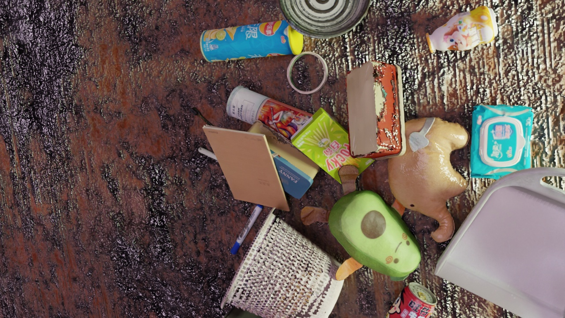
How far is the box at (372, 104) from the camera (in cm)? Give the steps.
Edge pixels: (373, 61), (378, 159)
Physical size ≈ 17.8 cm
Apparent size = √((378 − 373)² + (159 − 61)²) = 98 px
Focal length ≈ 410 px
Distance = focal length × physical size / apparent size = 410 × 17.8 / 98 = 74.5 cm
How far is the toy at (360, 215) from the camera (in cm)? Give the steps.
Edge pixels: (339, 169), (406, 277)
Physical size ≈ 24.5 cm
Apparent size = √((406 − 339)² + (277 − 169)²) = 127 px
Distance = focal length × physical size / apparent size = 410 × 24.5 / 127 = 79.1 cm
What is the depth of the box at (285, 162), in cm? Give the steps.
Edge pixels: (248, 130), (311, 185)
Physical size ≈ 17.2 cm
Apparent size = √((311 − 248)² + (185 − 130)²) = 84 px
Distance = focal length × physical size / apparent size = 410 × 17.2 / 84 = 84.0 cm
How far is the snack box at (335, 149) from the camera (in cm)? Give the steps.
Edge pixels: (307, 122), (361, 173)
Physical size ≈ 14.3 cm
Apparent size = √((361 − 307)² + (173 − 122)²) = 74 px
Distance = focal length × physical size / apparent size = 410 × 14.3 / 74 = 79.2 cm
